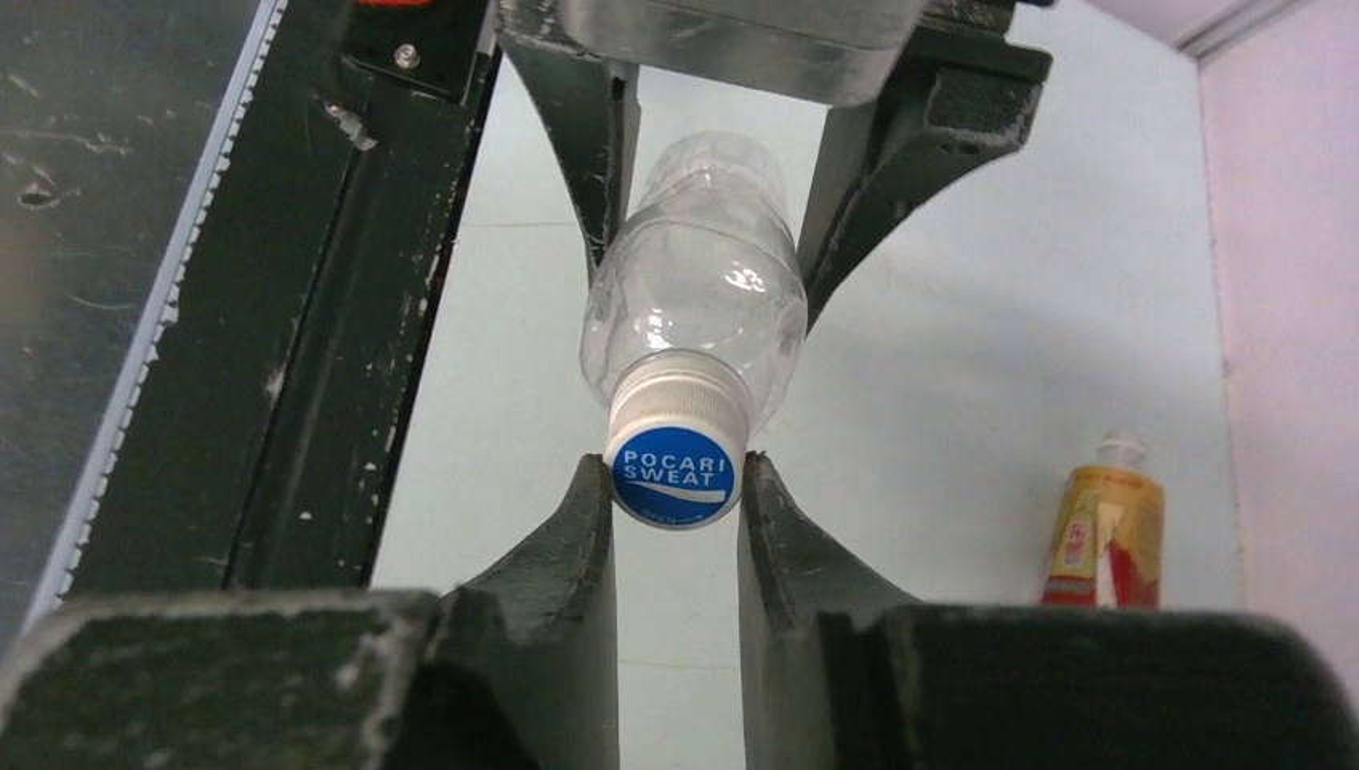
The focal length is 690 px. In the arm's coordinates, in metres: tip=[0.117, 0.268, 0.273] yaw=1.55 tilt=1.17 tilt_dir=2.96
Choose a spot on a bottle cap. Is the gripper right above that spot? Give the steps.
Bottle cap: pixel (681, 400)
Where the gripper would land: (682, 468)
Offset right in the image ≈ -0.005 m
Offset up in the image ≈ 0.012 m
Image right, in the arm's axes = (cos(yaw), sin(yaw)) = (cos(1.55), sin(1.55)) = (0.021, 1.000)
Image up, in the arm's axes = (-sin(yaw), cos(yaw)) = (-1.000, 0.021)
Move = offset right × image right + offset up × image up = -0.005 × (0.021, 1.000) + 0.012 × (-1.000, 0.021) = (-0.012, -0.005) m
Target = tip + move = (0.117, 0.268) + (-0.012, -0.005) = (0.105, 0.263) m
Distance to move = √((-0.012)² + (-0.005)²) = 0.013 m
Lined up (within 0.02 m)? 0.013 < 0.02, so yes
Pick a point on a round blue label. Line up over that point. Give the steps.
Round blue label: pixel (672, 466)
Where the gripper would land: (682, 468)
Offset right in the image ≈ -0.007 m
Offset up in the image ≈ -0.001 m
Image right, in the arm's axes = (cos(yaw), sin(yaw)) = (cos(1.55), sin(1.55)) = (0.021, 1.000)
Image up, in the arm's axes = (-sin(yaw), cos(yaw)) = (-1.000, 0.021)
Move = offset right × image right + offset up × image up = -0.007 × (0.021, 1.000) + (-0.001) × (-1.000, 0.021) = (0.001, -0.007) m
Target = tip + move = (0.117, 0.268) + (0.001, -0.007) = (0.118, 0.261) m
Distance to move = √(0.001² + (-0.007)²) = 0.007 m
Lined up already (within 0.02 m)? 0.007 < 0.02, so yes
